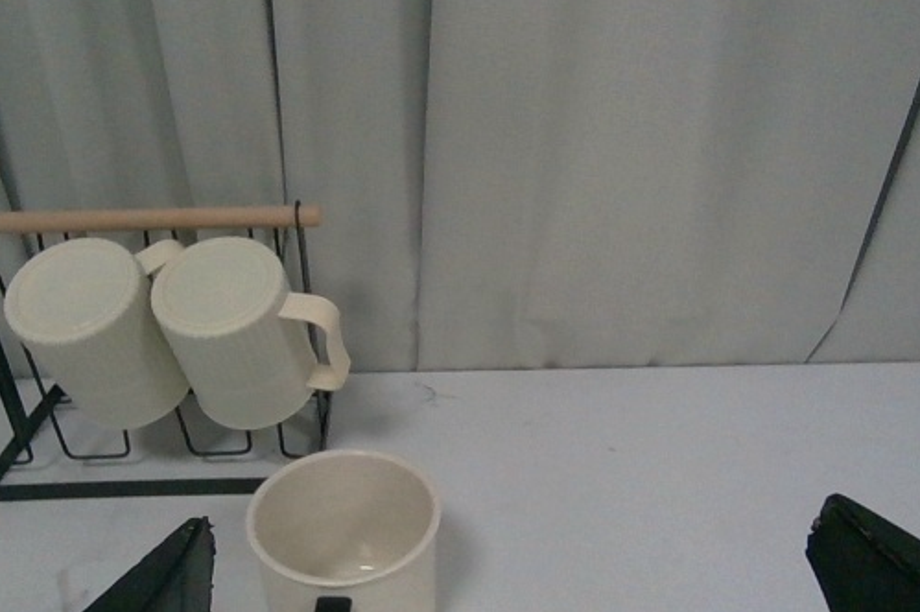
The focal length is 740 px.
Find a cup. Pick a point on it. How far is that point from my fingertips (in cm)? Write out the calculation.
Where the fingertips would meet: at (481, 522), depth ≈ 10.0 cm
Cup: at (342, 524), depth ≈ 42.3 cm
Forward = object depth - fingertip depth = 42.3 - 10.0 = 32.3 cm
Right of the fingertips ≈ -5.5 cm
Down from the fingertips ≈ 7.4 cm
Straight-line distance = sqrt(forward^2 + right^2 + down^2) = sqrt(32.3^2 + (-5.5)^2 + 7.4^2) = 33.6 cm
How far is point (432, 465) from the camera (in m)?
0.52
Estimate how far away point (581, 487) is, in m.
0.50
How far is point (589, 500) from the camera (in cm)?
48.7
